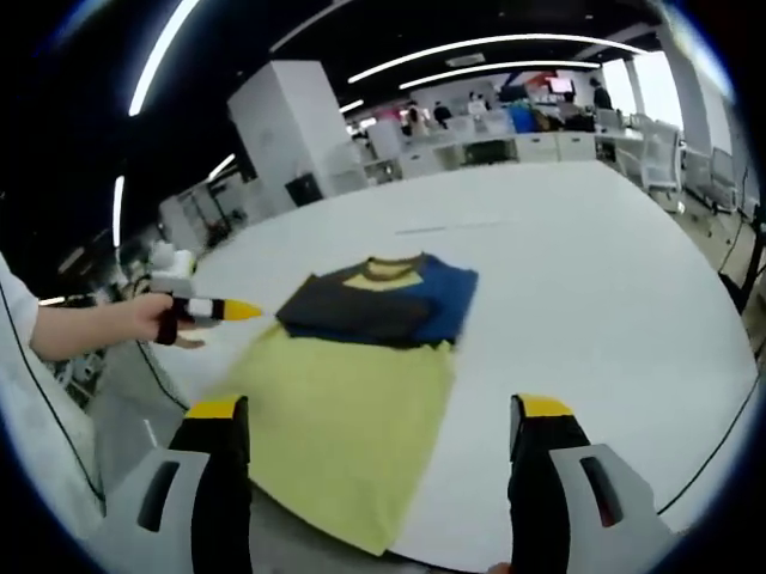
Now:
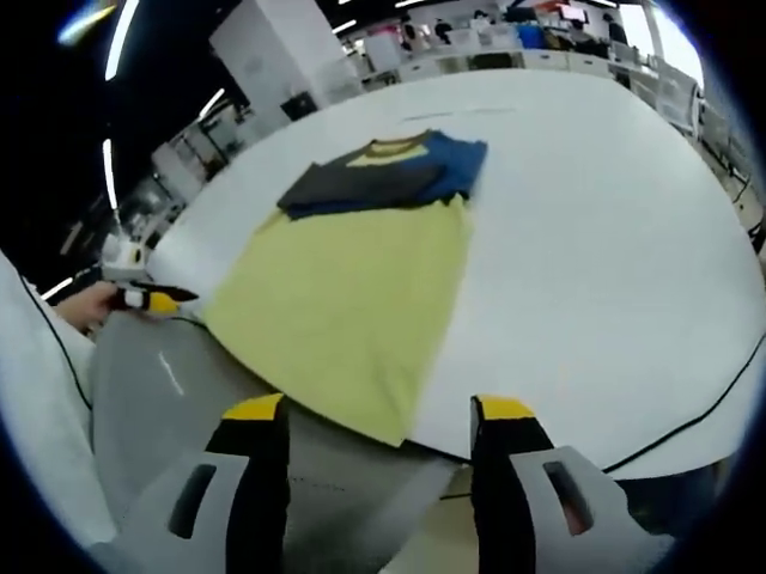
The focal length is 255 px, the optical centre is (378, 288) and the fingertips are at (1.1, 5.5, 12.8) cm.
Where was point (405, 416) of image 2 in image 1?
[388, 532]
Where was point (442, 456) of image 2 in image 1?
[417, 563]
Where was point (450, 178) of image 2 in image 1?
[440, 317]
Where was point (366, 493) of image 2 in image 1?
out of view
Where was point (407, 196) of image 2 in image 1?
[399, 335]
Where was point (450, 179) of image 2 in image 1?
[440, 319]
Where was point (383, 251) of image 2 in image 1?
[374, 394]
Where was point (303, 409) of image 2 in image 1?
[292, 515]
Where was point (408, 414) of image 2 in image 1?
[390, 531]
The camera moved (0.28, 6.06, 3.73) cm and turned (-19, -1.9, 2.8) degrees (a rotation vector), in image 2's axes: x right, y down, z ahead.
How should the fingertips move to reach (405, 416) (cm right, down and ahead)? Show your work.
Same point in image 1: (388, 532)
Lens distortion: too large to triangulate
Depth by eye ≈ 15.8 cm
Right of the camera ≈ 1.9 cm
Down from the camera ≈ 8.8 cm
Offset = (right, down, depth) − fingertips = (1.9, 8.8, 15.8) − (1.1, 5.5, 12.8) = (0.8, 3.3, 3.0) cm
If I closed now, would that point be between the fingertips? no
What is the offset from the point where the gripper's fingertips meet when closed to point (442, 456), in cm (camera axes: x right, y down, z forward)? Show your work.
Same point in image 1: (417, 563)
Lens distortion: too large to triangulate
Depth by eye ≈ 13.5 cm
Right of the camera ≈ 4.1 cm
Down from the camera ≈ 10.8 cm
Offset = (right, down, depth) − fingertips = (4.1, 10.8, 13.5) − (1.1, 5.5, 12.8) = (3.0, 5.3, 0.7) cm
If I closed now, would that point be between the fingertips? no
